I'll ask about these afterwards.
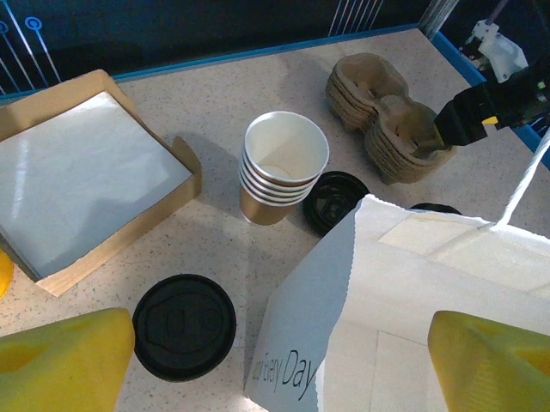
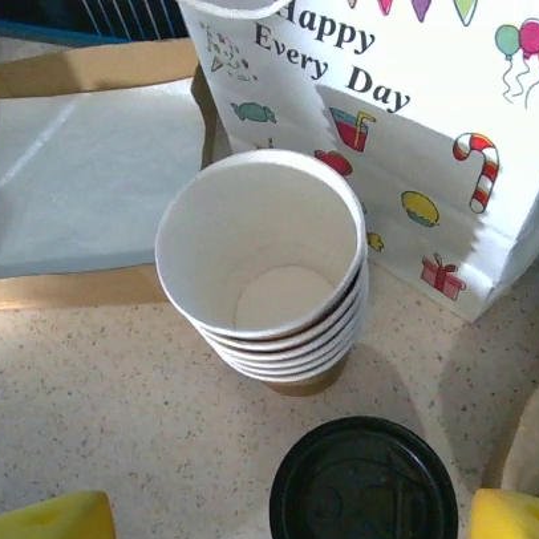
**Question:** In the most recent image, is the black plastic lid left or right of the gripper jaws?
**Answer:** right

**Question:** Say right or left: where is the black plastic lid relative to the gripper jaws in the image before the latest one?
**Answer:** left

